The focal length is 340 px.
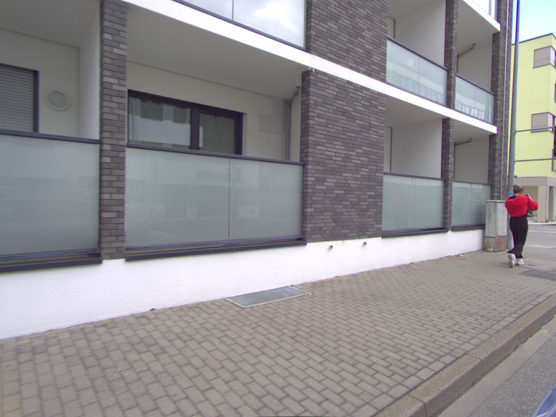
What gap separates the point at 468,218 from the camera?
9.47 meters

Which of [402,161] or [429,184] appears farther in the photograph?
[402,161]

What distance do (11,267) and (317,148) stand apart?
158 inches

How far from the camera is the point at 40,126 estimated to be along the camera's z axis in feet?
15.9

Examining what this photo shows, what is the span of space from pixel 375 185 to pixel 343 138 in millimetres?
1182

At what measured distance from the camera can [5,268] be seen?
3.22 m

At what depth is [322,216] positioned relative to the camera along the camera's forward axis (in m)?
5.64

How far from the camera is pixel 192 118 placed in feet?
20.5

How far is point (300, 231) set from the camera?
551 centimetres

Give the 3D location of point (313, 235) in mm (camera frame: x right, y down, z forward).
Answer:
(584, 410, 5539)

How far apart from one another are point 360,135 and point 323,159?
1056mm

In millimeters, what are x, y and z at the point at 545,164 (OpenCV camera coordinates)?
(23802, -3725, 29435)

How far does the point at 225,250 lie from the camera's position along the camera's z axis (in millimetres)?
4563

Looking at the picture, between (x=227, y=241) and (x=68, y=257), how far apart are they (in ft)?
5.95

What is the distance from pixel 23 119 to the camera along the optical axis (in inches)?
193

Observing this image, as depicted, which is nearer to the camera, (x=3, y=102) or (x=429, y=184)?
(x=3, y=102)

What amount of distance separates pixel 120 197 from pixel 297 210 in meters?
2.60

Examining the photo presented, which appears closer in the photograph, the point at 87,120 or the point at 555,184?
the point at 87,120

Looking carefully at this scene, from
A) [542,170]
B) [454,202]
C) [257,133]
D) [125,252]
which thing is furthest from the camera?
[542,170]

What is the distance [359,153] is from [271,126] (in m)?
1.97

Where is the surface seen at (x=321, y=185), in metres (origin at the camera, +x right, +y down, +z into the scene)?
(0.71, -0.36, 5.59)

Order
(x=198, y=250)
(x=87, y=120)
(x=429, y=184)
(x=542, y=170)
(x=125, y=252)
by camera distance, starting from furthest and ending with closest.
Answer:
(x=542, y=170), (x=87, y=120), (x=429, y=184), (x=198, y=250), (x=125, y=252)

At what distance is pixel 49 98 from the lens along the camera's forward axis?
482cm
